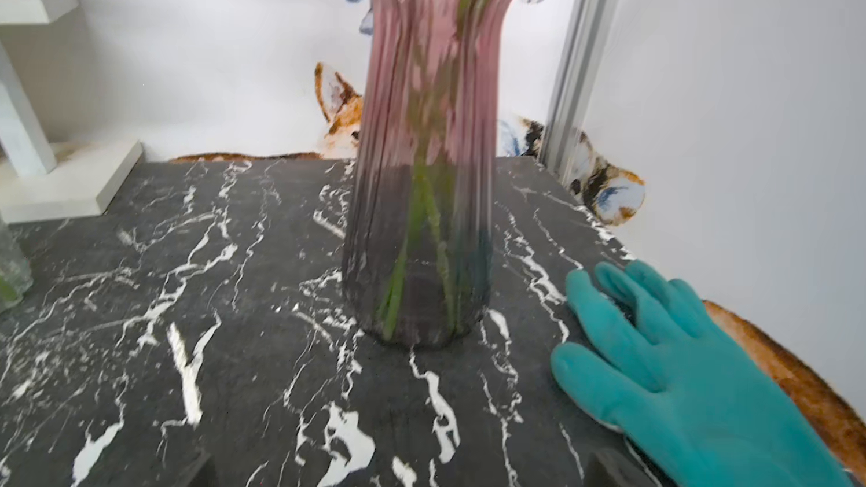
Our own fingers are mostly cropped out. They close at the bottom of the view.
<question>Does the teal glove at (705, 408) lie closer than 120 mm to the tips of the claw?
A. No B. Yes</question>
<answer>A.</answer>
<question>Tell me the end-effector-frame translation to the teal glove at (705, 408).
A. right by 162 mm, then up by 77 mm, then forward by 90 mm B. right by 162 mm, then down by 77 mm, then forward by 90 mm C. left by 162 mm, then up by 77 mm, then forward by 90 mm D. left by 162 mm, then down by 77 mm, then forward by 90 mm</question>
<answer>B.</answer>
